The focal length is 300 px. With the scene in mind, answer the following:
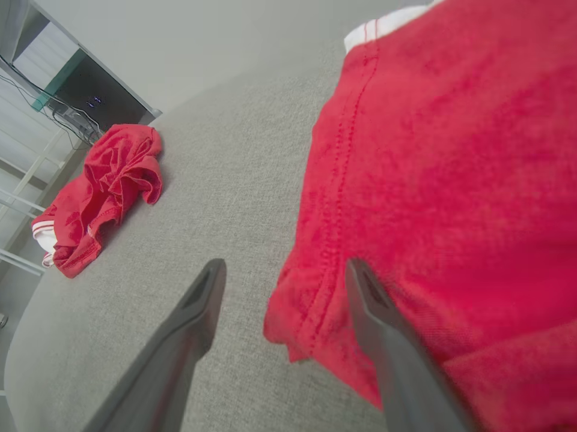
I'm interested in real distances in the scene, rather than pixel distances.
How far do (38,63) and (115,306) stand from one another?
261.0cm

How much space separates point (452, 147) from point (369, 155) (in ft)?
0.08

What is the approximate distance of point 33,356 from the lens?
0.28 metres

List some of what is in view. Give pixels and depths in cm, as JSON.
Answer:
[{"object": "folded red garment", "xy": [466, 149], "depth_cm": 7.4}]

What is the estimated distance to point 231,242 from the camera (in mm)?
176

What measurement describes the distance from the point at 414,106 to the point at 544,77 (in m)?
0.03

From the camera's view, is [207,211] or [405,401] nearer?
[405,401]

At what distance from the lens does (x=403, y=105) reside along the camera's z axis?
0.314 feet

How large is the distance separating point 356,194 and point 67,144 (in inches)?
113.86

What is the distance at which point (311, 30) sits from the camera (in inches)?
24.30

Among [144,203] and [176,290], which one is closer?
[176,290]

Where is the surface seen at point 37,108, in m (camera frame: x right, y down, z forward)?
(-1.310, -0.566, 1.528)

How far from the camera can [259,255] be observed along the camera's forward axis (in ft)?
0.51

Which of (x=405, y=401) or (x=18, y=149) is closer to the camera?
(x=405, y=401)

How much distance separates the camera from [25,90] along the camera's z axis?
1458 millimetres

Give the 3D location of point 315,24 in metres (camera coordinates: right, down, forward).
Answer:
(0.052, -0.374, 0.607)

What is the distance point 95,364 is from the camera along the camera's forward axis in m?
0.20

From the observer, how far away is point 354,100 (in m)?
0.11
